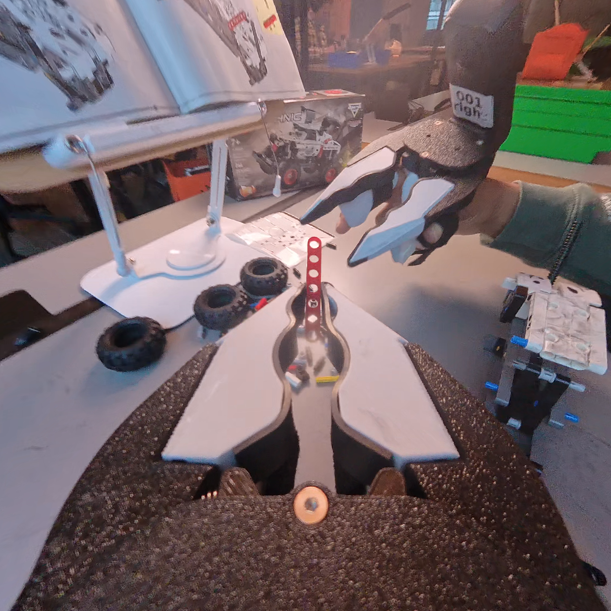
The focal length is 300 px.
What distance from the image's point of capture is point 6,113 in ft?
0.650

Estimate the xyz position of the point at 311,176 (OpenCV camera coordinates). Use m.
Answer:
(0.015, -0.245, 0.583)

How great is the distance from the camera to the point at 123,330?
28.4 cm

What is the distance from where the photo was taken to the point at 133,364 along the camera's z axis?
10.33 inches

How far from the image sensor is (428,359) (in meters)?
0.088

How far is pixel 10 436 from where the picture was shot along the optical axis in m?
0.232

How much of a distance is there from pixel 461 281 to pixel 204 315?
302 mm

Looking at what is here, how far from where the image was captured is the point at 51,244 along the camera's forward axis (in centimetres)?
186.0

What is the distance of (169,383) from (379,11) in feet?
16.288

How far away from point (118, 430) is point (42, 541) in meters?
0.194

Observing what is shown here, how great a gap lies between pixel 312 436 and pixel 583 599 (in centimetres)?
19.2

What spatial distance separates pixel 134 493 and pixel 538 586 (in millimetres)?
70

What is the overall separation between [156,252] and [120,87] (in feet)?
0.693

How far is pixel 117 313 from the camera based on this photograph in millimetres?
333

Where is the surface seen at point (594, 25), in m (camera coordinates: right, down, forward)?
(3.044, -2.923, 3.094)

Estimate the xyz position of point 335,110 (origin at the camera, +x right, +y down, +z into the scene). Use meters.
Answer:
(0.057, -0.340, 0.536)

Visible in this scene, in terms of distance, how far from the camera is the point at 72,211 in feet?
7.200

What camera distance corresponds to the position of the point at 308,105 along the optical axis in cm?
51.3
